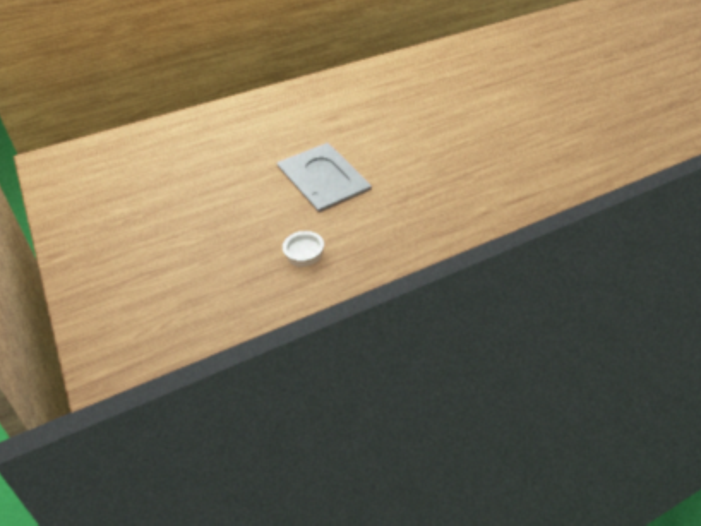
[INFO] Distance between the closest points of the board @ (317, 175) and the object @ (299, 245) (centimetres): 6.3 centimeters
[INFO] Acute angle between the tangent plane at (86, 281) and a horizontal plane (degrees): 0°
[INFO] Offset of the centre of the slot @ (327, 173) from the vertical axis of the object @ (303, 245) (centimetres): 18.6 centimeters
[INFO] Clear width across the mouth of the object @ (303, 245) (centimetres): 5.3 centimeters
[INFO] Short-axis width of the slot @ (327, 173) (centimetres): 5.1 centimeters
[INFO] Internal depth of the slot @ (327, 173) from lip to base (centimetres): 0.7 centimeters
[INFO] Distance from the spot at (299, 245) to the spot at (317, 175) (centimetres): 17.7 centimeters
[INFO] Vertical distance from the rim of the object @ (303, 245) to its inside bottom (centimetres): 1.3 centimeters
